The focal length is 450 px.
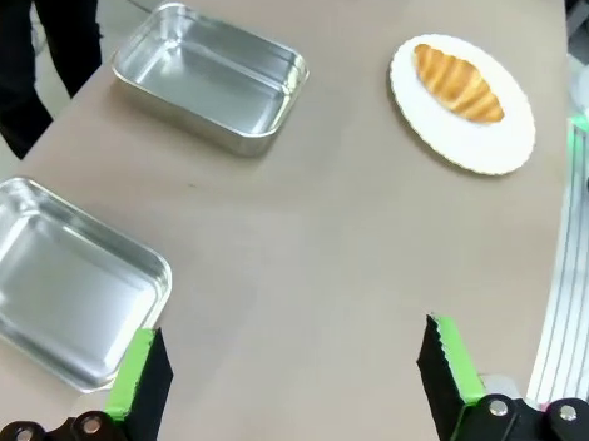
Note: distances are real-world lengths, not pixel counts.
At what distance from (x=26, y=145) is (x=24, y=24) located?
17.48 inches

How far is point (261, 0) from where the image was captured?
560 mm

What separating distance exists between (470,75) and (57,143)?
496mm

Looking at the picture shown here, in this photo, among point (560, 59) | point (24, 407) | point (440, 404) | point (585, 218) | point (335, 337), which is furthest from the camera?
point (585, 218)

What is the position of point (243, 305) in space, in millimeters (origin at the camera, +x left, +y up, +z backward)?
(46, -77, -409)

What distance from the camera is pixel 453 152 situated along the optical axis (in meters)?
0.52

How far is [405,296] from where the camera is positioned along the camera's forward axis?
45.0 cm

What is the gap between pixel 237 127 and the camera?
1.540ft

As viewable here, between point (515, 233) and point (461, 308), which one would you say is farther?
point (515, 233)

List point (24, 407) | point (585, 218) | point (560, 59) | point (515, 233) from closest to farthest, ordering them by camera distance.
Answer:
1. point (24, 407)
2. point (515, 233)
3. point (560, 59)
4. point (585, 218)

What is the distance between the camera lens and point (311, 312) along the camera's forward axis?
420 mm

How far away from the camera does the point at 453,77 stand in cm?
53.3

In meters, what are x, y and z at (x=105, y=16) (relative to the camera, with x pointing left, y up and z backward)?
(0.746, 0.820, -1.587)

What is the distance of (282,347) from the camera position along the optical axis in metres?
0.40

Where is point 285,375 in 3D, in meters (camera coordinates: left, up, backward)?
(0.007, -0.139, -0.393)

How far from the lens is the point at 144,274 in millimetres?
383

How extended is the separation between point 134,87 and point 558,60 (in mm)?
708

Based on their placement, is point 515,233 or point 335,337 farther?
point 515,233

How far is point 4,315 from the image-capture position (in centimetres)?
33.0

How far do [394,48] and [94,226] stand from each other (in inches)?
17.69

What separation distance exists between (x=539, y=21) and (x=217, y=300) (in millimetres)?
768

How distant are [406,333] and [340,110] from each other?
260 millimetres

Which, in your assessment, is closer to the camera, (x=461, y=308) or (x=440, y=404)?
(x=440, y=404)
